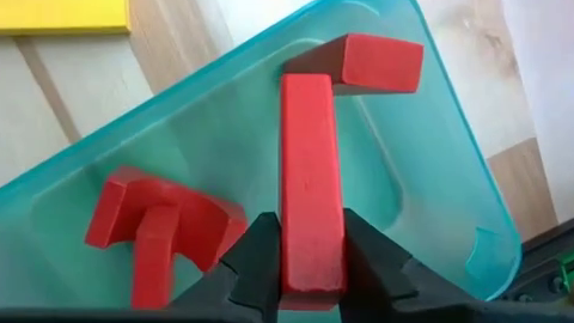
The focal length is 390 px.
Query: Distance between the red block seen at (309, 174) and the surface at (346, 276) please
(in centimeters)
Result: 2.6 cm
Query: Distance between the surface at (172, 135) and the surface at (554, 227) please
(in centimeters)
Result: 22.2 cm
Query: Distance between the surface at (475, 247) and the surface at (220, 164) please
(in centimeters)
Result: 11.7 cm
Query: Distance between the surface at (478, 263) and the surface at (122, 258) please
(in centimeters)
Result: 15.9 cm
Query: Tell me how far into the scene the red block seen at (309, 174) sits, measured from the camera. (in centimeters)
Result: 9.8 cm
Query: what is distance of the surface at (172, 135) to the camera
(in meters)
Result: 0.179 m
